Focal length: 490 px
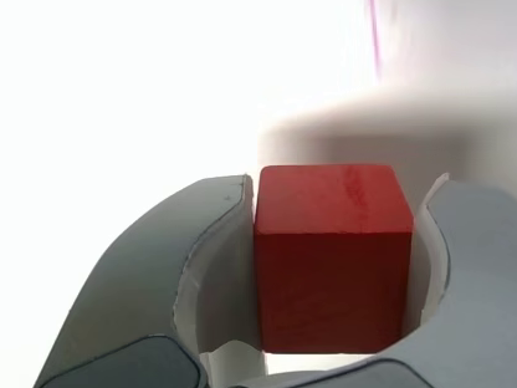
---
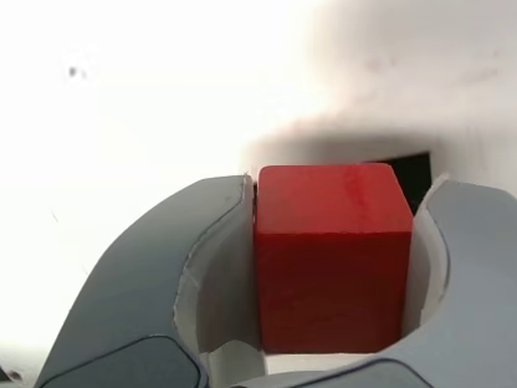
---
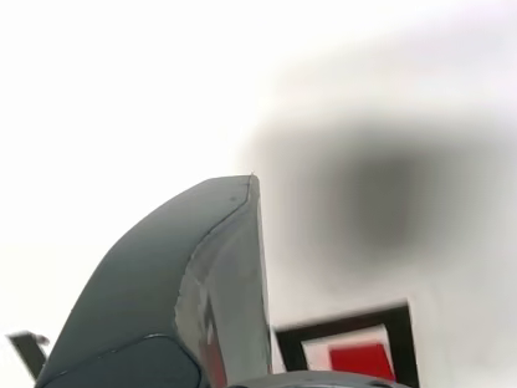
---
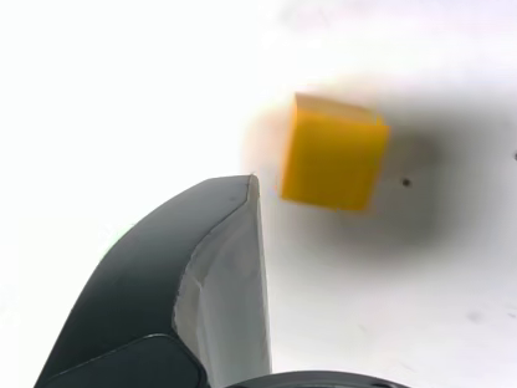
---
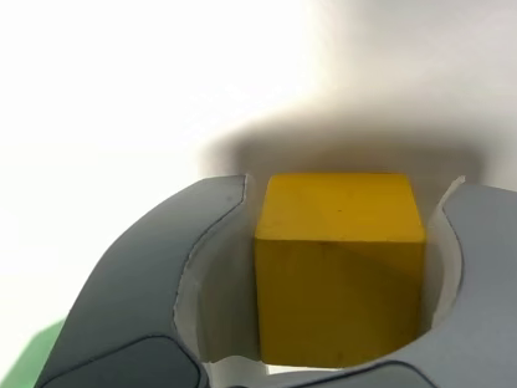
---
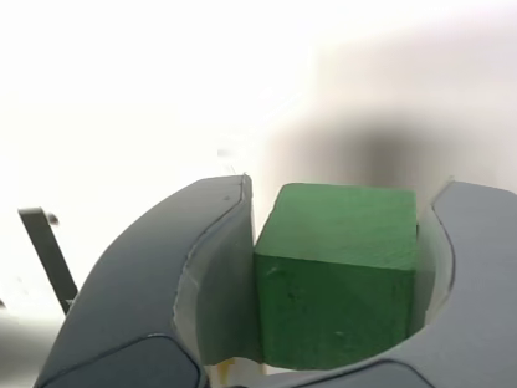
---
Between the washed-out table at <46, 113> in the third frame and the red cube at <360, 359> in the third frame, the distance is 0.272 metres.
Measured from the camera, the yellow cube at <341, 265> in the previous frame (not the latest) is 0.110 metres away.
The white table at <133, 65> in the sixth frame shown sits 0.289 metres from the camera.
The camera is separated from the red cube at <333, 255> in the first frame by 0.109 metres.
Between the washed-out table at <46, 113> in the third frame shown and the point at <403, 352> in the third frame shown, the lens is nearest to the washed-out table at <46, 113> in the third frame shown.
